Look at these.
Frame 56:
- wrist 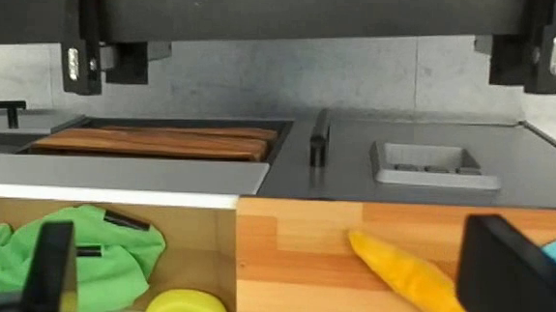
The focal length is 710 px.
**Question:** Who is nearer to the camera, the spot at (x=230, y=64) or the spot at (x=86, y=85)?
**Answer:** The spot at (x=86, y=85).

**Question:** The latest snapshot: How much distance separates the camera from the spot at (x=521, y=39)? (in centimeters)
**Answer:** 45.1 cm.

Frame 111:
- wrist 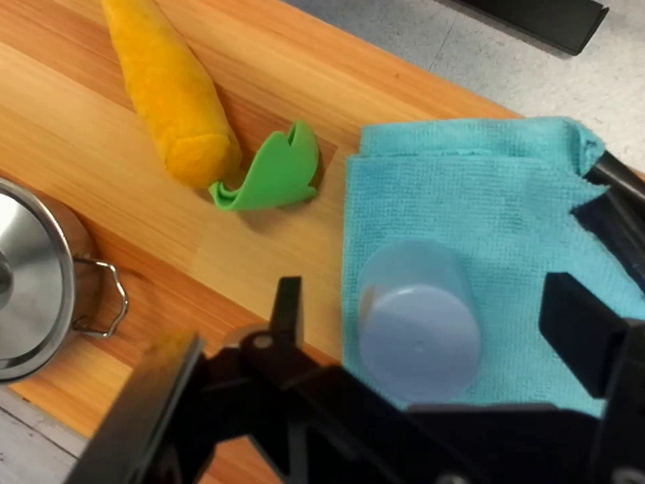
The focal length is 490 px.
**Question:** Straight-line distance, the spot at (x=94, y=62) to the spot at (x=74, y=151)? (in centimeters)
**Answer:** 4.6 cm.

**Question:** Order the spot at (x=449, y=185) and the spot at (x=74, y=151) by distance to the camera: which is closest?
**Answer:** The spot at (x=449, y=185).

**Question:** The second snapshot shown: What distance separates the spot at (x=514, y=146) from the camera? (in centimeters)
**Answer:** 20.2 cm.

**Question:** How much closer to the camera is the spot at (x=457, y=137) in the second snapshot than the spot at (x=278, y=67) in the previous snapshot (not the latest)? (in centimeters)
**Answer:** 98.4 cm.

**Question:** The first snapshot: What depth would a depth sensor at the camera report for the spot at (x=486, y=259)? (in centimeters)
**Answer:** 16.0 cm.

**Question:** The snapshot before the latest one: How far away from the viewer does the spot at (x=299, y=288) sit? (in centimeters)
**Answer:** 64.6 cm.

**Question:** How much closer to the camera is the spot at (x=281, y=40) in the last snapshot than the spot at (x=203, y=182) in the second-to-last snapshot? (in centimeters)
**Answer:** 48.0 cm.

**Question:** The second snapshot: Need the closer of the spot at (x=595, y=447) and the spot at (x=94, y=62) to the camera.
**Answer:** The spot at (x=595, y=447).

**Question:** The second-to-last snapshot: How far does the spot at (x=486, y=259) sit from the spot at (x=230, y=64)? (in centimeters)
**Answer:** 106.6 cm.

